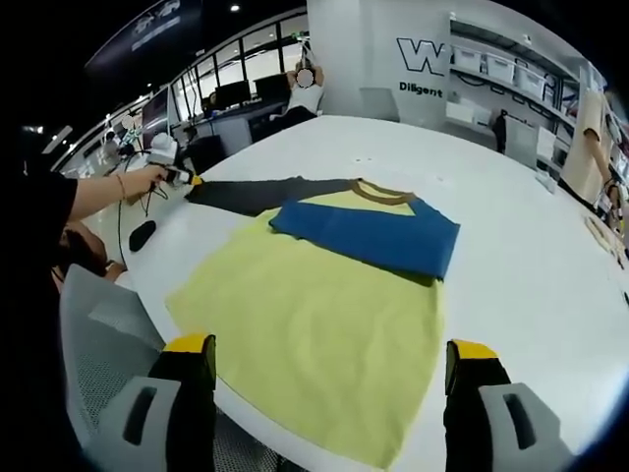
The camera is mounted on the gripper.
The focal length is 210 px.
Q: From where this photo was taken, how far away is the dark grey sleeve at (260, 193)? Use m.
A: 0.439 m
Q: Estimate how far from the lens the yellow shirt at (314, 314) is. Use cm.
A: 23.6 cm
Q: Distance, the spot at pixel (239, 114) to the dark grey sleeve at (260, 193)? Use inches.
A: 76.4 in
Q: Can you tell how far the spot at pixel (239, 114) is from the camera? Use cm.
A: 171.1 cm
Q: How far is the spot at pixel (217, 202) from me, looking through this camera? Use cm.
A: 44.1 cm
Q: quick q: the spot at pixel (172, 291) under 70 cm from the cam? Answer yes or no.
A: yes
